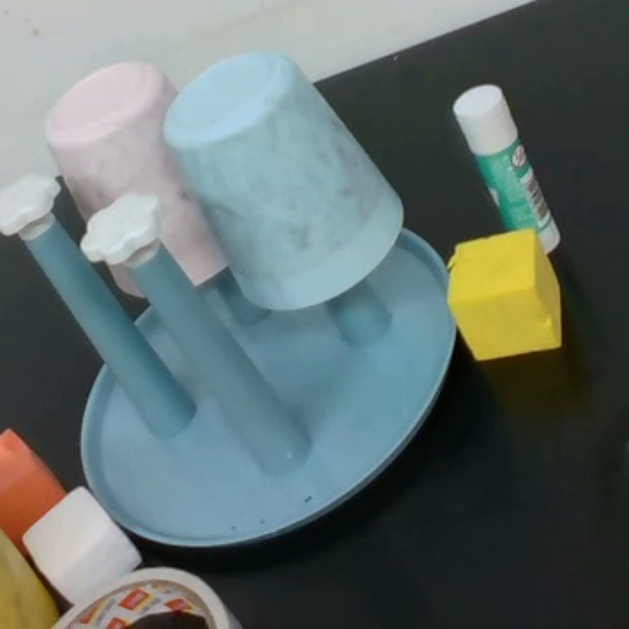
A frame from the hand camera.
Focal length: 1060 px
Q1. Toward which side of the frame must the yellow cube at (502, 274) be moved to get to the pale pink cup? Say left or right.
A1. Left

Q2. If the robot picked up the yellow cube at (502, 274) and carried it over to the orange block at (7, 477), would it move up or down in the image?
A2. Down

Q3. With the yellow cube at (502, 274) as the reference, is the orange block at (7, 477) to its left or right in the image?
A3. Left

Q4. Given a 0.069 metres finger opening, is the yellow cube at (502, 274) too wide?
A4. Nope

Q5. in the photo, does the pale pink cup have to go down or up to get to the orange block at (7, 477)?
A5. Down

